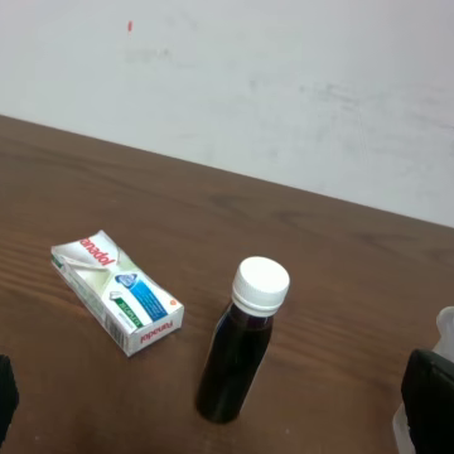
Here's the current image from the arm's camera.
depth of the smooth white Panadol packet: 11.6 inches
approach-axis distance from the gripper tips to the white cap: 4.6 inches
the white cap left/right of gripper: right
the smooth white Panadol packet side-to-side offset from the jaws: 1.8 inches to the left
